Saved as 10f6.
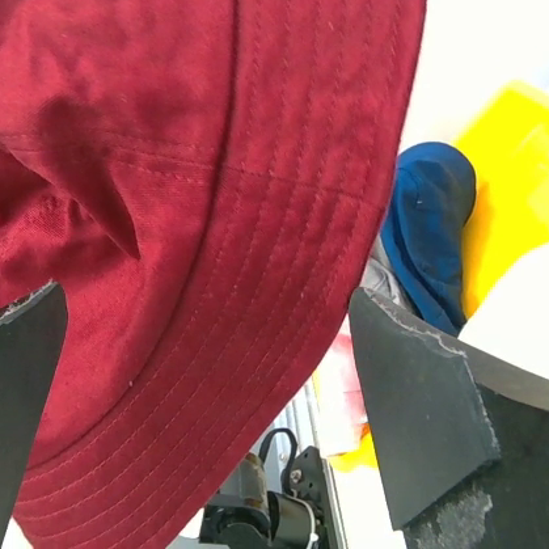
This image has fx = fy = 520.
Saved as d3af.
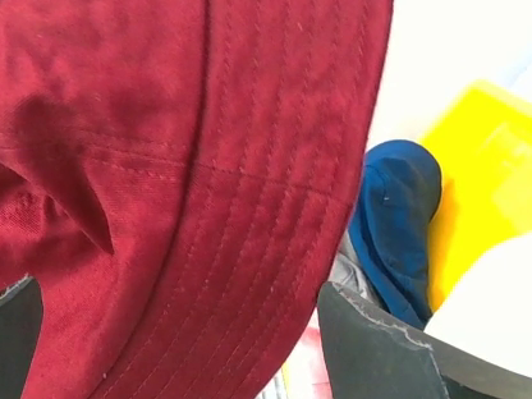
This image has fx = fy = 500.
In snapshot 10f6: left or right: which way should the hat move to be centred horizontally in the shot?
Right.

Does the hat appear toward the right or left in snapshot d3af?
Left.

